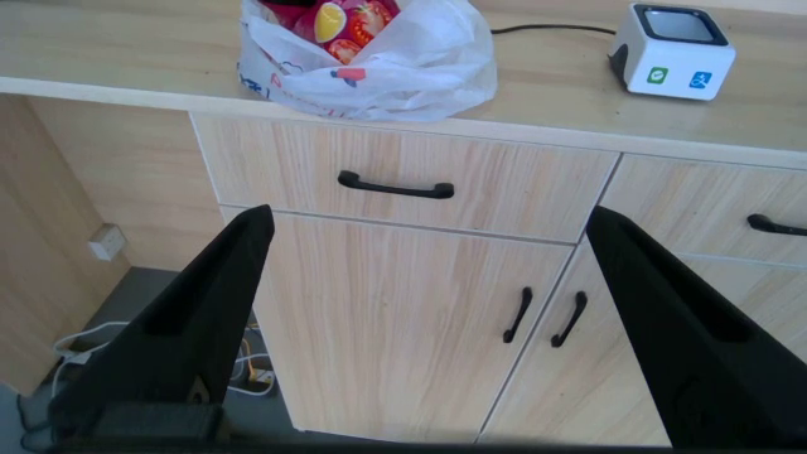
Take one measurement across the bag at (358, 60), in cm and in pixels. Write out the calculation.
Physical size ≈ 24.8 cm
Opposite edges: (240, 60), (493, 60)
Size in the image = 493 - 240 = 253 px
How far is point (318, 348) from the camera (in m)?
0.74
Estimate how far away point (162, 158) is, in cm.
105.2
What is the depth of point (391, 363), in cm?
75.4
